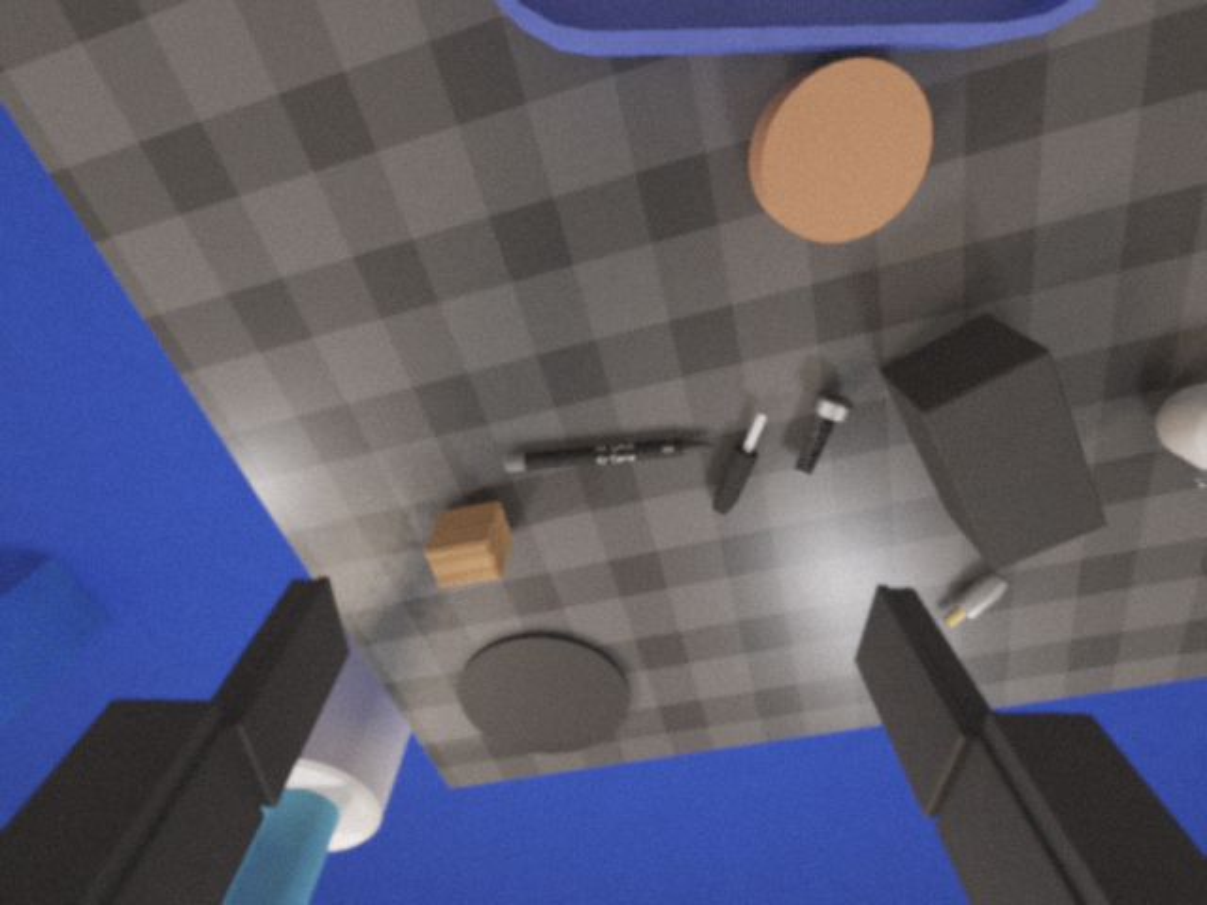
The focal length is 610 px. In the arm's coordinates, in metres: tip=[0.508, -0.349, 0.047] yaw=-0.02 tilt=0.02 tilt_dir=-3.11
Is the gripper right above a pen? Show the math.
Pen: pixel (602, 455)
Going straight down, the gripper lands at: (611, 371)
Error right in the image ≈ -0.002 m
Error up in the image ≈ -0.034 m
Image right, in the arm's axes = (cos(yaw), sin(yaw)) = (cos(-0.02), sin(-0.02)) = (1.000, -0.020)
Image up, in the arm's axes = (-sin(yaw), cos(yaw)) = (0.020, 1.000)
Move = error right · image right + error up · image up = -0.002 · (1.000, -0.020) + (-0.034) · (0.020, 1.000) = (-0.003, -0.034) m
Goal = tip + move = (0.508, -0.349) + (-0.003, -0.034) = (0.505, -0.383) m
Length of the move = √((-0.003)² + (-0.034)²) = 0.034 m
Lined up (within 0.02 m)? 0.034 ≥ 0.02, so no
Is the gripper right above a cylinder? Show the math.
Cylinder: pixel (842, 149)
Going straight down, the gripper lands at: (611, 371)
Error right in the image ≈ 0.068 m
Error up in the image ≈ 0.079 m
Image right, in the arm's axes = (cos(yaw), sin(yaw)) = (cos(-0.02), sin(-0.02)) = (1.000, -0.020)
Image up, in the arm's axes = (-sin(yaw), cos(yaw)) = (0.020, 1.000)
Move = error right · image right + error up · image up = 0.068 · (1.000, -0.020) + 0.079 · (0.020, 1.000) = (0.070, 0.078) m
Goal = tip + move = (0.508, -0.349) + (0.070, 0.078) = (0.578, -0.271) m
Length of the move = √(0.070² + 0.078²) = 0.105 m
Lined up (within 0.02 m)? 0.105 ≥ 0.02, so no
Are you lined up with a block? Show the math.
Block: pixel (468, 543)
Going straight down, the gripper lands at: (611, 371)
Error right in the image ≈ -0.056 m
Error up in the image ≈ -0.063 m
Image right, in the arm's axes = (cos(yaw), sin(yaw)) = (cos(-0.02), sin(-0.02)) = (1.000, -0.020)
Image up, in the arm's axes = (-sin(yaw), cos(yaw)) = (0.020, 1.000)
Move = error right · image right + error up · image up = -0.056 · (1.000, -0.020) + (-0.063) · (0.020, 1.000) = (-0.057, -0.062) m
Goal = tip + move = (0.508, -0.349) + (-0.057, -0.062) = (0.451, -0.411) m
Length of the move = √((-0.057)² + (-0.062)²) = 0.084 m
Lined up (within 0.02 m)? 0.084 ≥ 0.02, so no
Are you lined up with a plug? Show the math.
Plug: pixel (738, 468)
Going straight down, the gripper lands at: (611, 371)
Error right in the image ≈ 0.053 m
Error up in the image ≈ -0.037 m
Image right, in the arm's axes = (cos(yaw), sin(yaw)) = (cos(-0.02), sin(-0.02)) = (1.000, -0.020)
Image up, in the arm's axes = (-sin(yaw), cos(yaw)) = (0.020, 1.000)
Move = error right · image right + error up · image up = 0.053 · (1.000, -0.020) + (-0.037) · (0.020, 1.000) = (0.052, -0.038) m
Goal = tip + move = (0.508, -0.349) + (0.052, -0.038) = (0.560, -0.387) m
Length of the move = √(0.052² + (-0.038)²) = 0.064 m
Lined up (within 0.02 m)? 0.064 ≥ 0.02, so no
